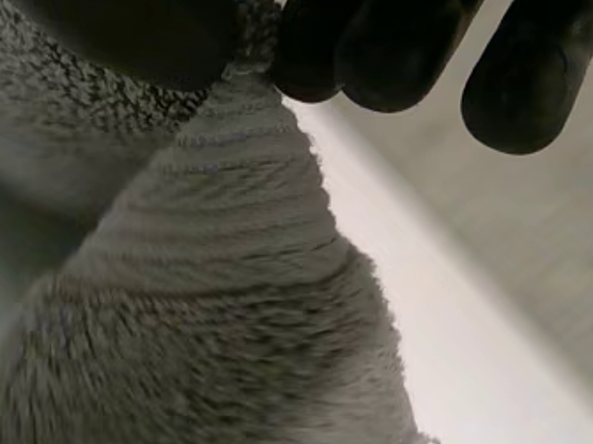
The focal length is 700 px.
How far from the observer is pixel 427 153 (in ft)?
2.400

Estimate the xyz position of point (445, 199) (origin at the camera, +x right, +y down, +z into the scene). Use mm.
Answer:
(156, -25, 735)

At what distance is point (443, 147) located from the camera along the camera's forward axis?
0.723m

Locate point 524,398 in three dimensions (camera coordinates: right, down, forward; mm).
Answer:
(200, 154, 626)

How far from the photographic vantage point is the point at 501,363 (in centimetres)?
64.0

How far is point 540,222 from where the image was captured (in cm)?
69.6

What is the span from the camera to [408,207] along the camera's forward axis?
2.442 feet

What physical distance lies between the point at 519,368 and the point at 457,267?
4.69 inches

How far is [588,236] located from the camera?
0.679 m

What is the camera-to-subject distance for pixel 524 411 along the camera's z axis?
0.609 m

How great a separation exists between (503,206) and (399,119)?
0.459ft

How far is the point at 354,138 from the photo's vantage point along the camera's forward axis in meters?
0.760

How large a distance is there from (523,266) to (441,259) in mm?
83

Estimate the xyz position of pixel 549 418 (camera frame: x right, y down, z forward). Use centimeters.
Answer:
(22.4, 17.2, 63.2)

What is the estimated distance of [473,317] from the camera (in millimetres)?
668
